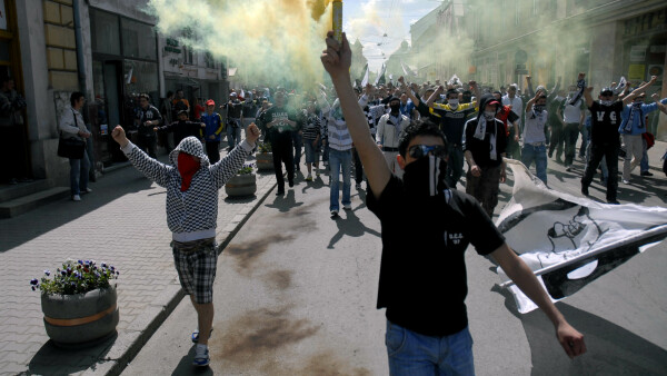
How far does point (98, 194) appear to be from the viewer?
10992 millimetres

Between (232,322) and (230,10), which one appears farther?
(230,10)

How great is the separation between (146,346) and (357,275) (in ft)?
8.23

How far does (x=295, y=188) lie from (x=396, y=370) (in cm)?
977

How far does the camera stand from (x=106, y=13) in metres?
14.1

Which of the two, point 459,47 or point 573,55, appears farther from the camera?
point 459,47

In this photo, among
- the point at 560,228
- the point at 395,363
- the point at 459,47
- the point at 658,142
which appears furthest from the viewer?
the point at 459,47

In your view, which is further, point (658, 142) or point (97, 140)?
point (658, 142)

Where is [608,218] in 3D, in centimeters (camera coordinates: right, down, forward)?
(239, 27, 463)

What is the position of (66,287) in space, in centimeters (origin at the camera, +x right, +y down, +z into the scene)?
(-212, 79, 422)

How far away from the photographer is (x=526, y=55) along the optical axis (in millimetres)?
30781

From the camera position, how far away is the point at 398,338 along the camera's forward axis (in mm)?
2352

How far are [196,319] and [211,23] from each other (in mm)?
8523

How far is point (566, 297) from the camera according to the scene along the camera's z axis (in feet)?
15.7

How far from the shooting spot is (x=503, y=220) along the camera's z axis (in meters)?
5.48

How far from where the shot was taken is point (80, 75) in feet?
39.3

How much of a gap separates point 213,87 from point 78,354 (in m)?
27.0

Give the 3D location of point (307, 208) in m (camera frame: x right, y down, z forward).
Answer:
(-0.49, 0.38, 9.92)

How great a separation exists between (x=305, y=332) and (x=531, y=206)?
2.54 metres

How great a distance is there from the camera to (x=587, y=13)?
2319cm

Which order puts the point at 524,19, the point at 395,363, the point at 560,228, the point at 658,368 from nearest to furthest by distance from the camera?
the point at 395,363 < the point at 658,368 < the point at 560,228 < the point at 524,19

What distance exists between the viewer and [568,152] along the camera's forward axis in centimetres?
1366

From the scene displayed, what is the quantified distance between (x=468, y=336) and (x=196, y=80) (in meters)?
24.3
